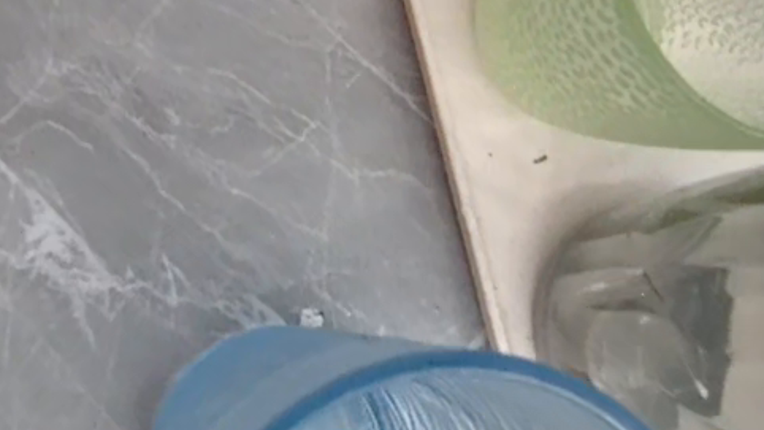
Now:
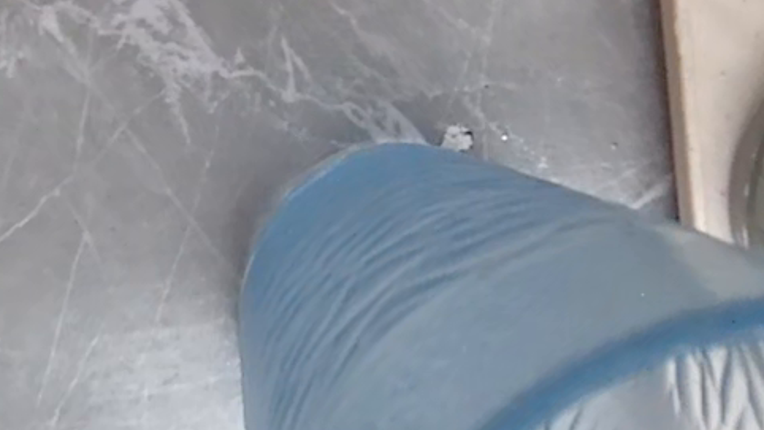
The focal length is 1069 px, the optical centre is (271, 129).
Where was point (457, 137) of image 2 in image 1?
[311, 317]
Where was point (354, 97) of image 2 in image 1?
[224, 295]
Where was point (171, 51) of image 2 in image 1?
[75, 275]
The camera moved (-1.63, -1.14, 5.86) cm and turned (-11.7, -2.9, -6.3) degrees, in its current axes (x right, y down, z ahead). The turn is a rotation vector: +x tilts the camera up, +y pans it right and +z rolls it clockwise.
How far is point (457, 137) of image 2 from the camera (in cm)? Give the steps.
In image 1: (311, 317)
Lens distortion: small, but non-square pixels can throw off triangulation
Depth ≈ 22.3 cm
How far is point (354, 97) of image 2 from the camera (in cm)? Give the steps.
In image 1: (224, 295)
Lens distortion: small, but non-square pixels can throw off triangulation
Depth ≈ 22.0 cm
